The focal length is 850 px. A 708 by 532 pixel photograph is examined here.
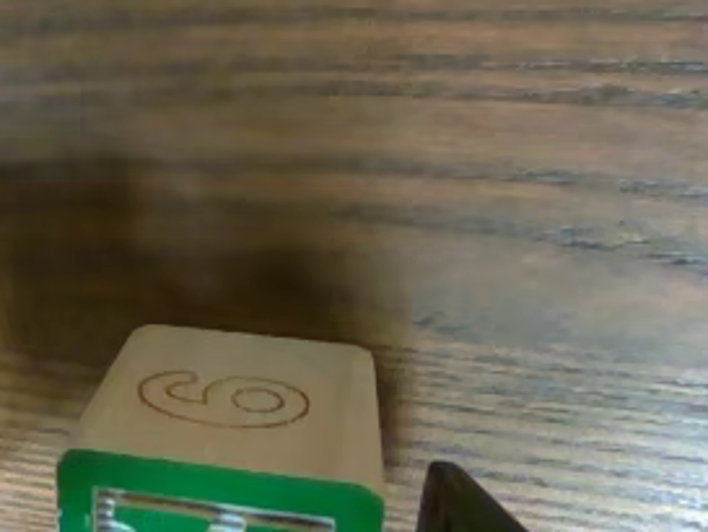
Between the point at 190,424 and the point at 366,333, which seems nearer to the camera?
the point at 190,424

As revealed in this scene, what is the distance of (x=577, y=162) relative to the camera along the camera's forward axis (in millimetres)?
99

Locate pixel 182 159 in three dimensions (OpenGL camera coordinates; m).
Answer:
(-0.020, 0.013, -0.098)

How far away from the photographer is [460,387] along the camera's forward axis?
0.107 m

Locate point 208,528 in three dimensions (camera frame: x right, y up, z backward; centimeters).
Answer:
(-1.4, -2.5, -7.9)

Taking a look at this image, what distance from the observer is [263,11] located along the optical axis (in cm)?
9.4

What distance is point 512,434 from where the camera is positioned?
0.109 metres

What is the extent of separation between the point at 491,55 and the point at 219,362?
0.045 m

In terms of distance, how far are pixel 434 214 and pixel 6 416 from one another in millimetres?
62

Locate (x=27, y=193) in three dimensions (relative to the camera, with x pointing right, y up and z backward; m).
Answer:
(-0.041, 0.009, -0.099)

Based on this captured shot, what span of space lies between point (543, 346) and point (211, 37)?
2.07 inches

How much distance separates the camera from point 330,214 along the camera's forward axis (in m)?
0.101

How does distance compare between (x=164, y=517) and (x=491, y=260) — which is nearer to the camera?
(x=164, y=517)

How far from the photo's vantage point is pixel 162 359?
9.5 cm

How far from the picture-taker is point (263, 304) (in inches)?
4.09

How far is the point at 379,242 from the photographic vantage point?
0.334 feet

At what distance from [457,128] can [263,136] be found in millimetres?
22

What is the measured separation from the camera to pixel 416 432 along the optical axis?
109 millimetres

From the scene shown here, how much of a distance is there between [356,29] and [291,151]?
15mm

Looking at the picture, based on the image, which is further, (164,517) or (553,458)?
(553,458)
